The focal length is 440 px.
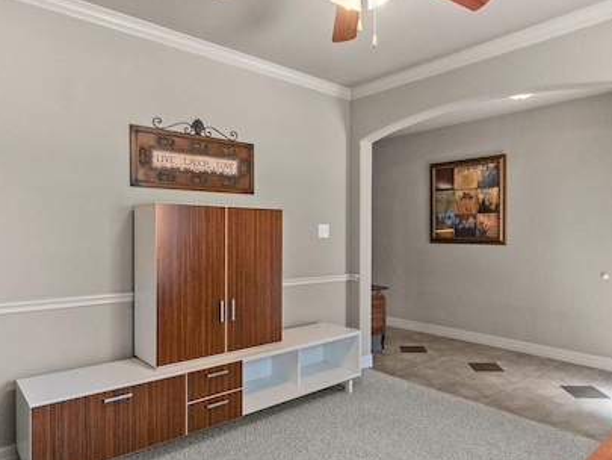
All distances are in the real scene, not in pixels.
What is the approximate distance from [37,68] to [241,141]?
134cm

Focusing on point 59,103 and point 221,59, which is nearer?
point 59,103

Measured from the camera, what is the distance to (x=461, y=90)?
3.26 m

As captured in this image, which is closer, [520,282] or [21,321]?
[21,321]

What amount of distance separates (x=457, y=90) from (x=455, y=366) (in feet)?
8.45

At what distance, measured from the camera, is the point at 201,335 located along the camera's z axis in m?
2.89

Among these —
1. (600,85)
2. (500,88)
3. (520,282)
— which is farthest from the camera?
(520,282)

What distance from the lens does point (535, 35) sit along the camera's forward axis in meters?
2.76

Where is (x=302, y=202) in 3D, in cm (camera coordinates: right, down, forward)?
(-1, -25, 392)

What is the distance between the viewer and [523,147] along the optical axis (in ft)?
14.7

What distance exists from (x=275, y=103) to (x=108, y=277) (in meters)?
1.87

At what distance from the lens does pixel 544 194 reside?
4320 millimetres

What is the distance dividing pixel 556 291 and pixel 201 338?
348 centimetres

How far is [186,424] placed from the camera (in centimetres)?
274

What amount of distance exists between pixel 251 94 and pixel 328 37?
2.77ft

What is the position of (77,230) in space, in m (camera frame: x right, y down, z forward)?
(-1.37, 0.00, 2.86)

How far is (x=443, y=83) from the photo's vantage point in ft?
11.2

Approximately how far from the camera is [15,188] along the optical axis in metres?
2.67

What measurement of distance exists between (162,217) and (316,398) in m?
1.83

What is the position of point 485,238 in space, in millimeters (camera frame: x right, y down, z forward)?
(2072, 94, 4836)

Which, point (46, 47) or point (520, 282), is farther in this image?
point (520, 282)

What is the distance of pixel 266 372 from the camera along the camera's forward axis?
3562 millimetres

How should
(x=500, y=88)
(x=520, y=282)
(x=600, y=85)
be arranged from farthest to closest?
(x=520, y=282)
(x=500, y=88)
(x=600, y=85)
